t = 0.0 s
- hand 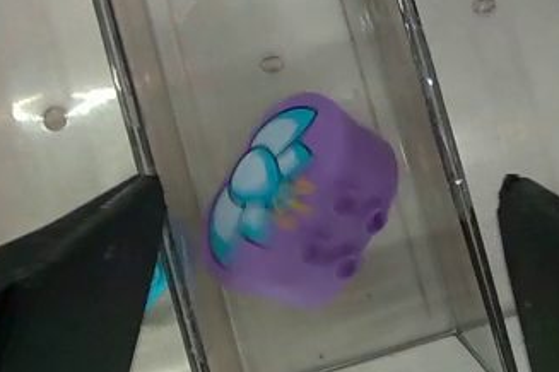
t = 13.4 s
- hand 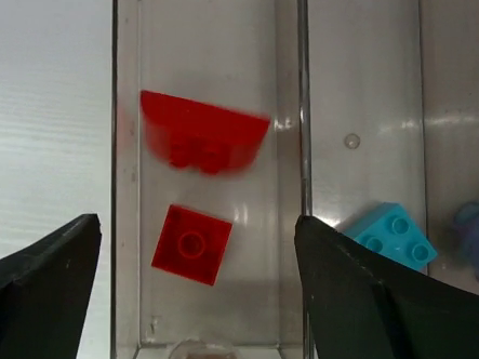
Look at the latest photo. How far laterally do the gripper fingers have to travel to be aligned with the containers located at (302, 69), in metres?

0.051 m right

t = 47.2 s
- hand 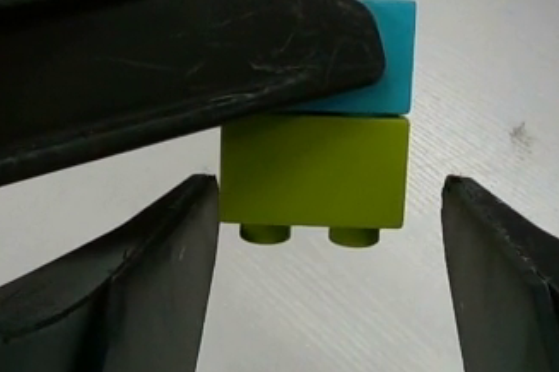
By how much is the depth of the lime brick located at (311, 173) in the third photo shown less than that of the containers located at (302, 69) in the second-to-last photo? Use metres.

0.094 m

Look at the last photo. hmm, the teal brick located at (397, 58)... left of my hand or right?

right

